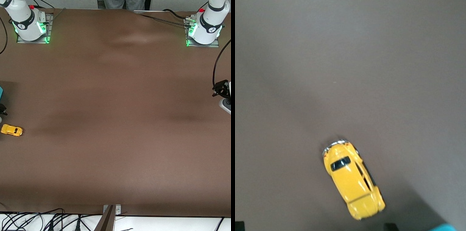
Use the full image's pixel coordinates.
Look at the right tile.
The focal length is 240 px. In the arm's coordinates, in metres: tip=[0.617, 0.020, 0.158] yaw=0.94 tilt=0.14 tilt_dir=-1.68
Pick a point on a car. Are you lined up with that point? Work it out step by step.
Car: at (353, 187)
Spot straight below the gripper: (335, 171)
Error right in the picture ~ 0.023 m
Error up in the picture ~ -0.019 m
Picture right, in the arm's axes = (cos(yaw), sin(yaw)) = (cos(0.94), sin(0.94)) = (0.590, 0.808)
Picture up, in the arm's axes = (-sin(yaw), cos(yaw)) = (-0.808, 0.590)
Move = error right * picture right + error up * picture up = 0.023 * (0.590, 0.808) + (-0.019) * (-0.808, 0.590) = (0.029, 0.007) m
Target = tip + move = (0.617, 0.020) + (0.029, 0.007) = (0.646, 0.027) m
Length of the move = sqrt(0.029**2 + 0.007**2) = 0.030 m
Lined up (within 0.02 m)? 0.030 >= 0.02, so no
